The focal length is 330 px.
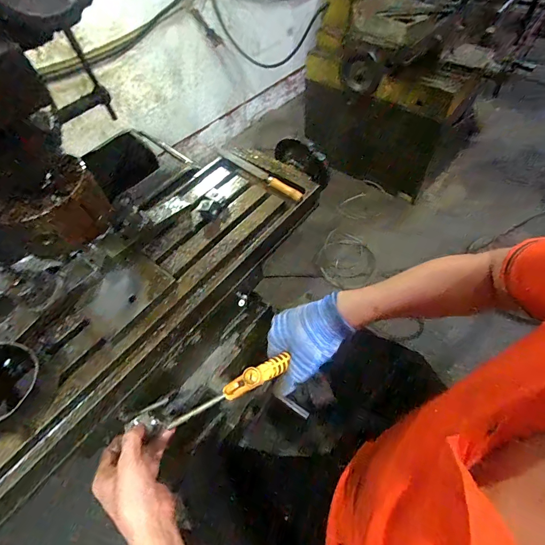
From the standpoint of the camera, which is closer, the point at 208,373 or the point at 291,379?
the point at 291,379

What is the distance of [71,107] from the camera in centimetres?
39.4

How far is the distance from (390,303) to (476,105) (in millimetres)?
1240

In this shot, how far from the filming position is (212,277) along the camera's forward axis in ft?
1.852

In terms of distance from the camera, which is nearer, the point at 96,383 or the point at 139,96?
the point at 96,383

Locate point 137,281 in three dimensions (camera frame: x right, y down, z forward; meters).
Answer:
(-0.215, 0.013, 0.532)

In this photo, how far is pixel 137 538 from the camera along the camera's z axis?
338 mm

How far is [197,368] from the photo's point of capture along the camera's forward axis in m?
0.632

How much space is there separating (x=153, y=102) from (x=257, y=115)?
0.823 meters

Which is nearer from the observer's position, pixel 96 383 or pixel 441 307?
pixel 441 307

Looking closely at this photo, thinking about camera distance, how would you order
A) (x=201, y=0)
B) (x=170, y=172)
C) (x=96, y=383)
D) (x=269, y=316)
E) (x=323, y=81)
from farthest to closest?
1. (x=323, y=81)
2. (x=201, y=0)
3. (x=269, y=316)
4. (x=170, y=172)
5. (x=96, y=383)

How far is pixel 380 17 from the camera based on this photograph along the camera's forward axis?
39.84 inches

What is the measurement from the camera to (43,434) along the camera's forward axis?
452 millimetres

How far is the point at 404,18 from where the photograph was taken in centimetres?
98.5

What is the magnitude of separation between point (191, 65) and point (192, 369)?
165.5cm

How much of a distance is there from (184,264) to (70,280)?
17.0cm

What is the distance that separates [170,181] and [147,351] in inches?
13.98

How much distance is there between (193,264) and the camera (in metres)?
0.566

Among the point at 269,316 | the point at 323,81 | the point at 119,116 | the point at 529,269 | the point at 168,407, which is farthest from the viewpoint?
the point at 323,81

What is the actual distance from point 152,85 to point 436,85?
1.318 meters

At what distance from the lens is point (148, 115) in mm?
1698

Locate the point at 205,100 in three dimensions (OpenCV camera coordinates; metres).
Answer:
(-0.393, -1.012, 1.869)

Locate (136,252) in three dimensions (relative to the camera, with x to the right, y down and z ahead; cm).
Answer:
(-23.4, -3.5, 56.8)
